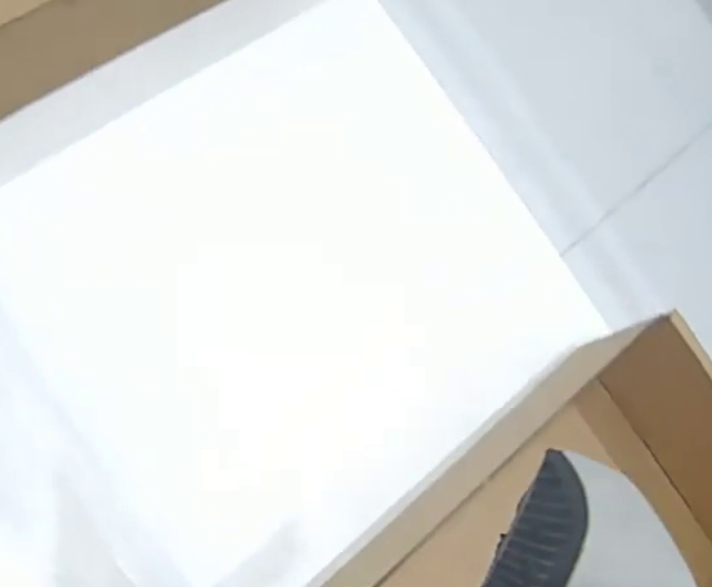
**Estimate the distance from the camera to the spot at [617, 232]. (in feet) Answer in a sentence.**
I'd estimate 4.4 feet.

**What's the camera depth reading for the spot at [21, 295] in feet? Tell me briefly.**
Approximately 1.0 feet.

**Identify the one closer to the camera: the spot at [13, 86] or the spot at [685, 232]. Answer in a sentence.**
It looks like the spot at [13, 86] is nearer.

**Can you tell how far the spot at [648, 179] is from the camera in feet? Tell me briefly.**
About 4.6 feet.

**Depth estimate for the spot at [498, 84], please. (in feet) Tell me briefly.**
Roughly 4.3 feet from the viewpoint.

**Find the distance between the spot at [260, 318] and the camera. (in feet) Tell me briefly.**
Around 1.2 feet.

**Could you work out the distance between the spot at [685, 232] and the spot at [260, 318] in feet? Tell me briefly.**
Around 4.2 feet, point to point.

